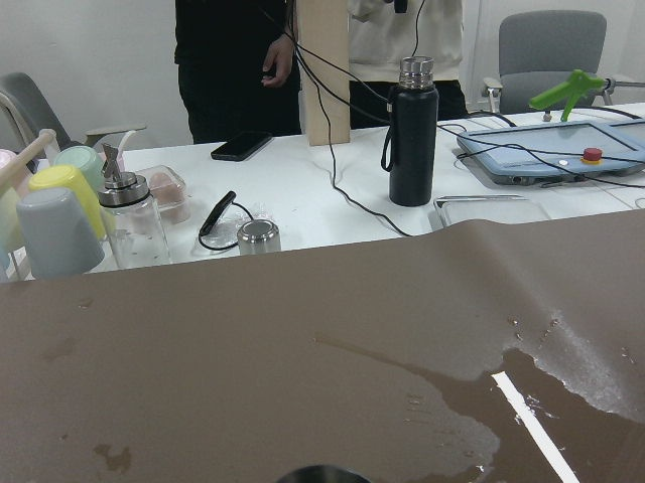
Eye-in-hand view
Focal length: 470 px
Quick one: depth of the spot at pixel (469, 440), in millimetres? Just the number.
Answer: 286
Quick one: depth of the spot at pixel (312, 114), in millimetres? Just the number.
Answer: 1016
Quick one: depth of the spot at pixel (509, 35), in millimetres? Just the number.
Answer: 2030
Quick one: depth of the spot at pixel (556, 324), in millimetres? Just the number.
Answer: 369
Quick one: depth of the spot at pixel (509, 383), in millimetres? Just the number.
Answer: 321
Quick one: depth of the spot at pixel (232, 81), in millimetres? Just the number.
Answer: 1275
